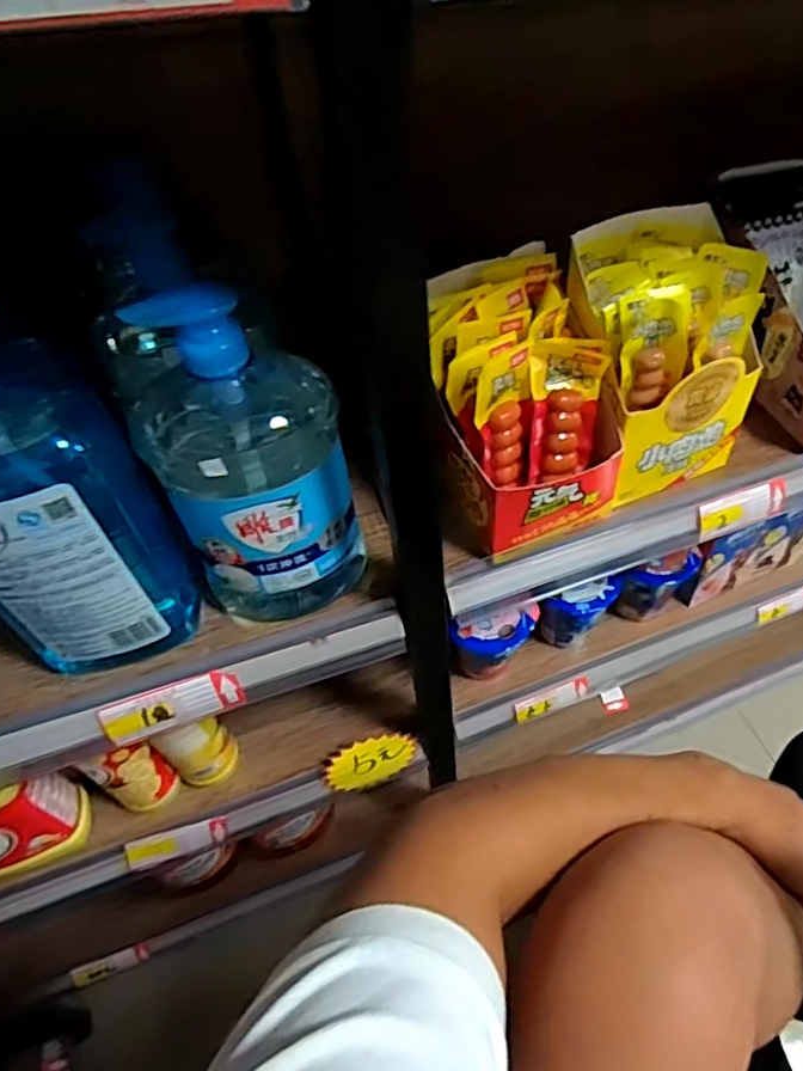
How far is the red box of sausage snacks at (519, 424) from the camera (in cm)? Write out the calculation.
Opposite edges: (495, 258), (547, 536)
True span ~ 22.2 cm
Span in the image = sqrt((547 - 495)**2 + (536 - 258)**2) = 283 px
Focal length ~ 670 px
Depth = focal length * true span / span in the image = 670 * 22.2 / 283 = 52.6 cm
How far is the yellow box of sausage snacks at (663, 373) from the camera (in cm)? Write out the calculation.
Opposite edges: (660, 207), (658, 492)
True span ~ 24.0 cm
Span in the image = sqrt((660 - 658)**2 + (492 - 207)**2) = 285 px
Depth = focal length * true span / span in the image = 670 * 24.0 / 285 = 56.4 cm
